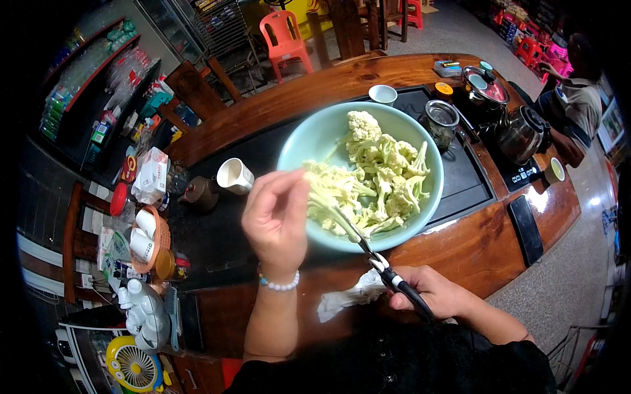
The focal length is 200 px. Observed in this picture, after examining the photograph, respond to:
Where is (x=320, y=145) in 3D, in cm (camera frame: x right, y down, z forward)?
(-1.3, -14.5, 44.9)

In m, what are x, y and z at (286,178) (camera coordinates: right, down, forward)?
(-0.042, -0.032, 0.213)

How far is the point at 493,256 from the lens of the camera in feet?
1.061

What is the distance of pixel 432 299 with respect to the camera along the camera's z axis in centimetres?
20.4

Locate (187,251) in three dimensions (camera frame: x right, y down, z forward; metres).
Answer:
(-0.407, 0.127, 0.487)

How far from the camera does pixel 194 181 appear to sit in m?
0.444

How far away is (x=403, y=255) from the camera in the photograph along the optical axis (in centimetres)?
36.2

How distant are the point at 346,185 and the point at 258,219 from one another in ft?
0.706

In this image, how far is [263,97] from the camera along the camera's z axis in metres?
0.592

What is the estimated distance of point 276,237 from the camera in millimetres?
209

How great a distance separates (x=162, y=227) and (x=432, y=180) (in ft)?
2.297

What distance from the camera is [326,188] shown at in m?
0.382

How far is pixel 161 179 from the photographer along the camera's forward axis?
428 millimetres

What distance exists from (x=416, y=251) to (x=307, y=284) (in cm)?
22.4

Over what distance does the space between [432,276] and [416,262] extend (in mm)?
134

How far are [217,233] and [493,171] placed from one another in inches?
29.10

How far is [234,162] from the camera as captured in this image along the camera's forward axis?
18.67 inches

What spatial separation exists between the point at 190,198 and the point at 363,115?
0.465m
